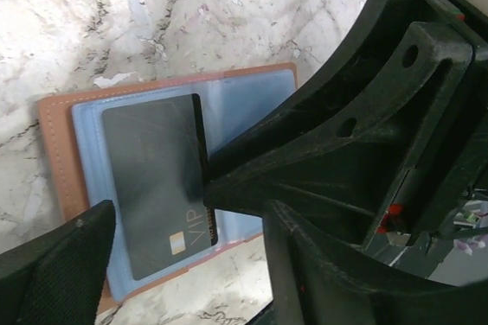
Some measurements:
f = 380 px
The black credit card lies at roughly 0.181 m from the camera.
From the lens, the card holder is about 0.210 m away.
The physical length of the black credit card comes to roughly 0.084 m.
